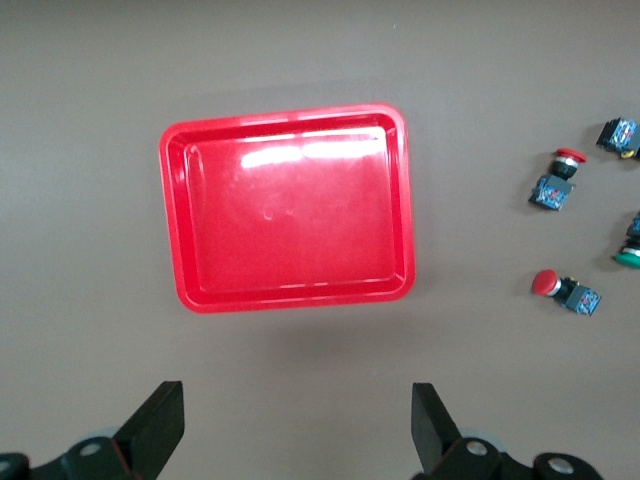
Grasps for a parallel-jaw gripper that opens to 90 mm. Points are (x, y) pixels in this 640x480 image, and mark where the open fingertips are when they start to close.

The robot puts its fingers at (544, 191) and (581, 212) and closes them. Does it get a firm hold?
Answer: No

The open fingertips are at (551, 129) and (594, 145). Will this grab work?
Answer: No

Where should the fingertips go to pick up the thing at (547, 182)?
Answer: [[544, 212], [558, 146]]

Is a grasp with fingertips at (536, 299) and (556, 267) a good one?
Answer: Yes

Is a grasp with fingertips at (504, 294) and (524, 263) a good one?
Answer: No

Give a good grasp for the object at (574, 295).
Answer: [[564, 269], [575, 320]]

